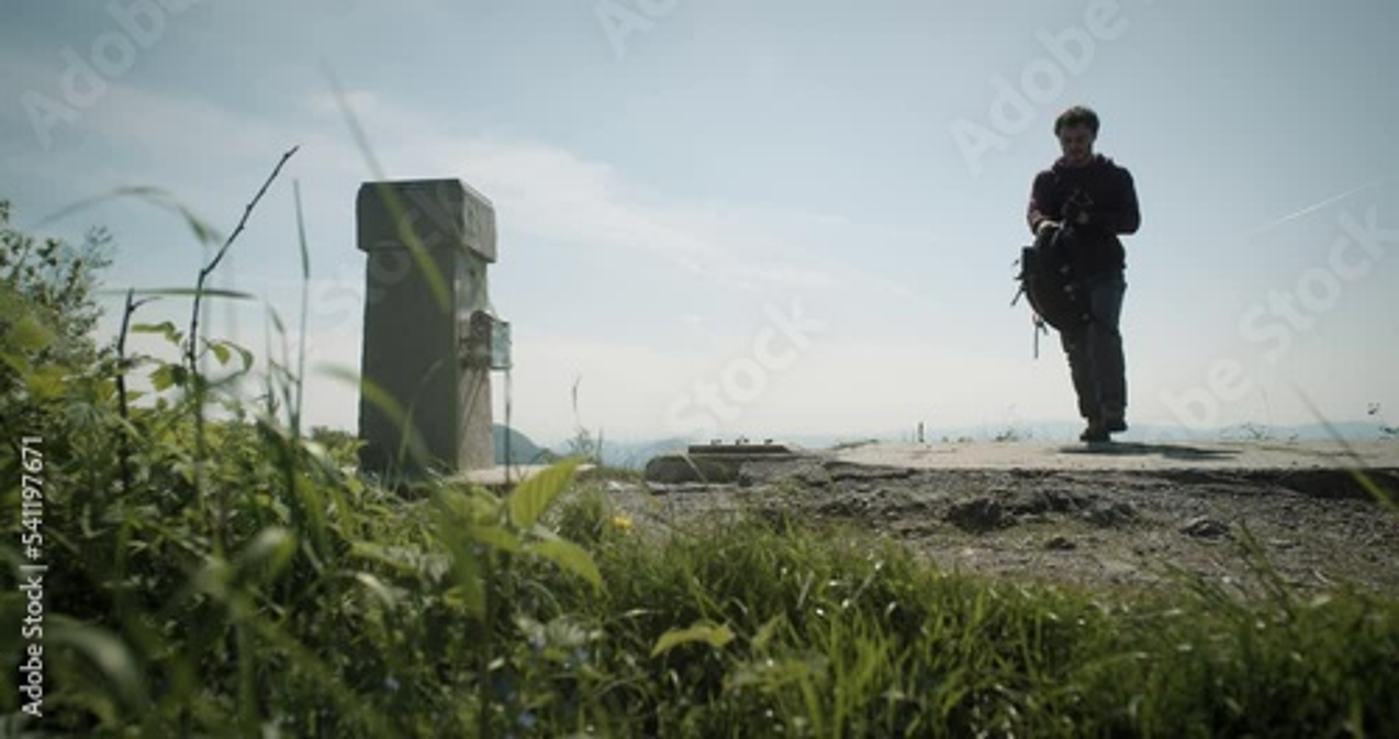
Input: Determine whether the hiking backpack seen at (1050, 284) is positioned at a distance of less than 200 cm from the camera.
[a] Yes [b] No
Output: b
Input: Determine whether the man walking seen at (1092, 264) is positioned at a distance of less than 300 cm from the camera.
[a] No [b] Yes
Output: a
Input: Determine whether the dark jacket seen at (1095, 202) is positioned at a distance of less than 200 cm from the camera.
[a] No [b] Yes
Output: a
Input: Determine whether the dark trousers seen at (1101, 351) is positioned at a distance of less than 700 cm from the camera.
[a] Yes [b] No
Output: a
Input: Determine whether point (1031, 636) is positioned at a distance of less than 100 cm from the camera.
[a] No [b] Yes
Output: a
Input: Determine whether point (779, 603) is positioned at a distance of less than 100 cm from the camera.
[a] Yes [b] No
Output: b
